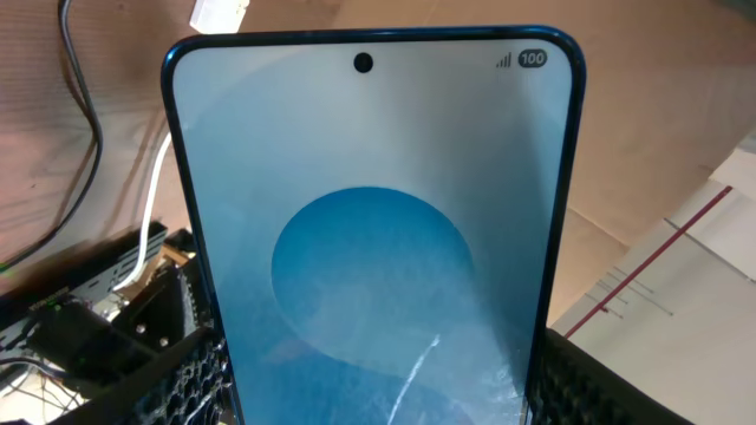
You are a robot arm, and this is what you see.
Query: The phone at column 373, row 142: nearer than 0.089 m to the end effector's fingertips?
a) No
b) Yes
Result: b
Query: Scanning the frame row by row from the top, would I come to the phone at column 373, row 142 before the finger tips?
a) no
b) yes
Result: b
